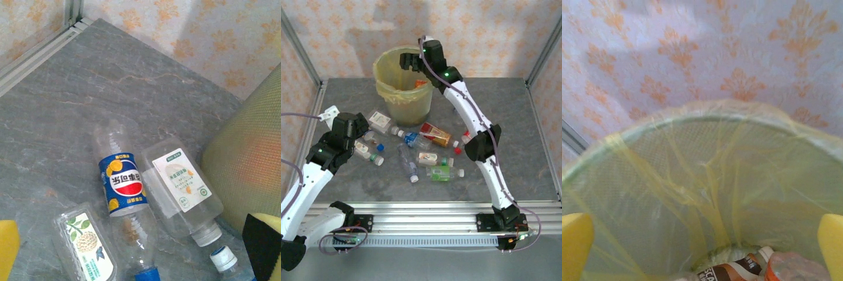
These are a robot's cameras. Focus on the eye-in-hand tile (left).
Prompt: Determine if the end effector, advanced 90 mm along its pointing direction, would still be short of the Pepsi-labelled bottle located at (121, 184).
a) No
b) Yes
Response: b) Yes

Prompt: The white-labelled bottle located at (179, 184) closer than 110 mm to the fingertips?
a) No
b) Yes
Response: a) No

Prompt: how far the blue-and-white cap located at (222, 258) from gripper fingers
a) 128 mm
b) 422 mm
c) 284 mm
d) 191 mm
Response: c) 284 mm

